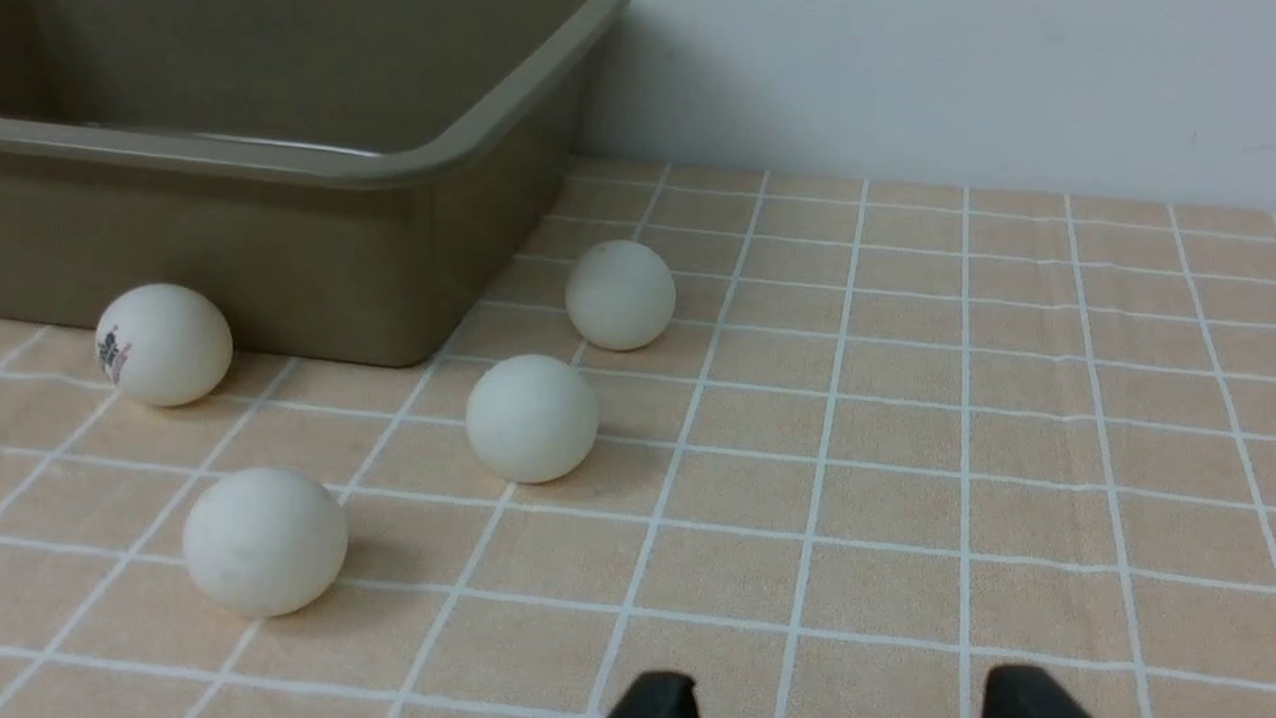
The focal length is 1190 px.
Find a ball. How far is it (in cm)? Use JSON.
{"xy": [266, 538], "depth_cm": 30.9}
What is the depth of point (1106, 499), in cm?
39.5
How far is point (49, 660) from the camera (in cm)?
31.3
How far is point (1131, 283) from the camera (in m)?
0.517
